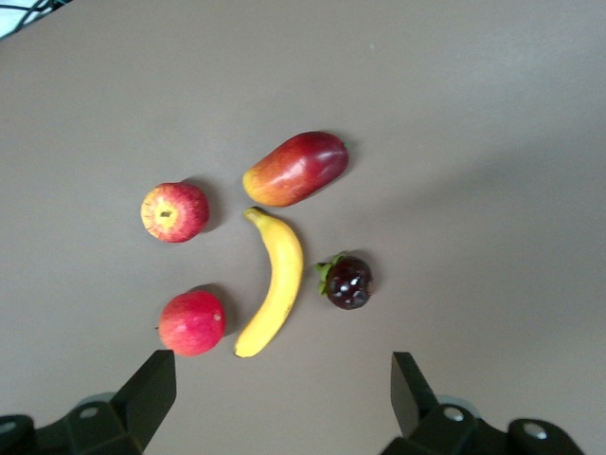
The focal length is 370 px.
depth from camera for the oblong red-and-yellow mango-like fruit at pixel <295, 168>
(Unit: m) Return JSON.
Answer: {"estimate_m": 0.388}
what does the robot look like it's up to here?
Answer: probably getting ready to pick something up
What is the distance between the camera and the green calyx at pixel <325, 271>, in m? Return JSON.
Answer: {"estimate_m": 0.432}
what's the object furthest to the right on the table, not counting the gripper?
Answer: it's a small, dark, shiny round fruit or veg with a green leafy top.
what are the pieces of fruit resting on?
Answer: a plain grey surface
